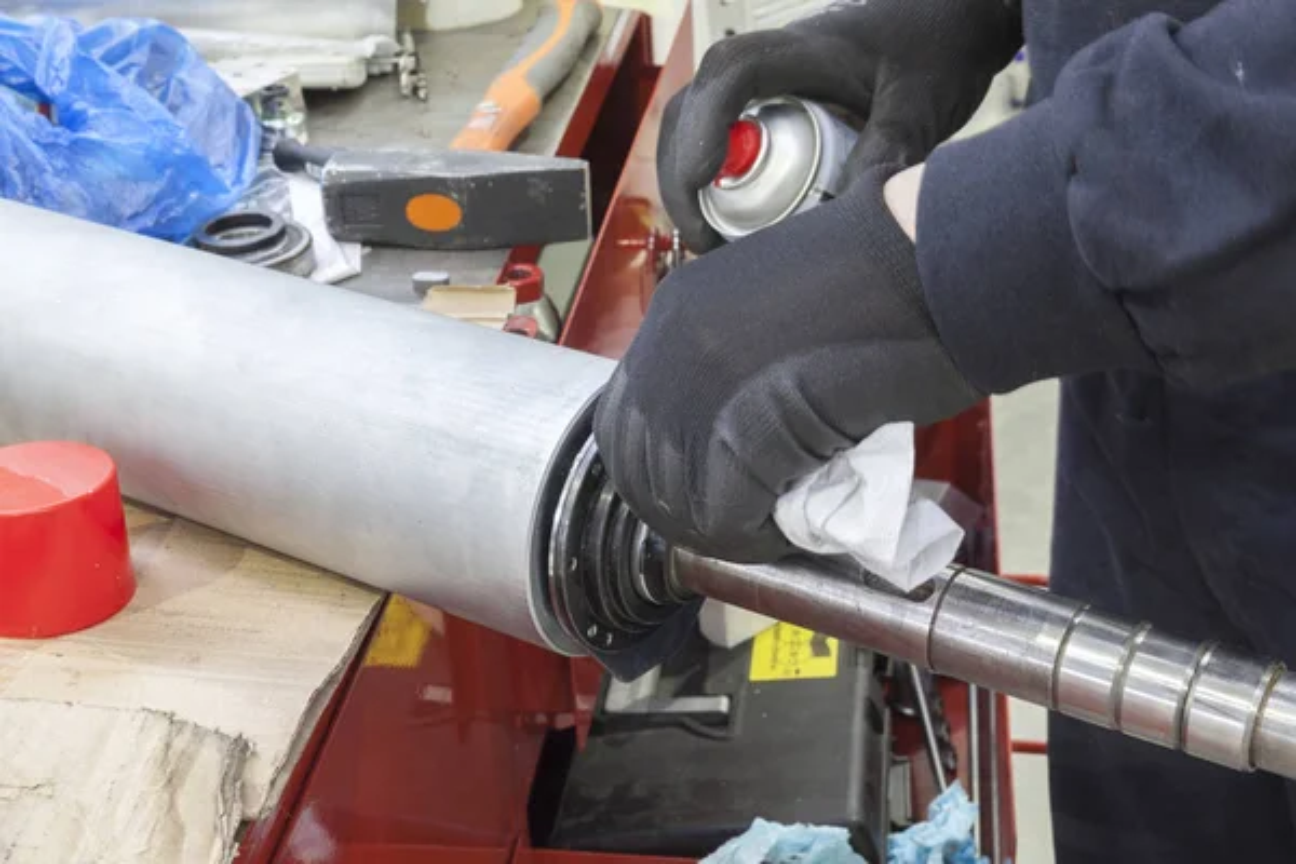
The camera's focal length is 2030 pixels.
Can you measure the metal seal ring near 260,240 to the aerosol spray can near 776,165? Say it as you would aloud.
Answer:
three hundred thirty-six millimetres
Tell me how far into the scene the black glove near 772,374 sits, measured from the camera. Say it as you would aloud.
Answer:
seven hundred thirty millimetres
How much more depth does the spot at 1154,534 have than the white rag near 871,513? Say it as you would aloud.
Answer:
two hundred forty-eight millimetres
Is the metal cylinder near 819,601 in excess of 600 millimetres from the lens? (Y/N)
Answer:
Y
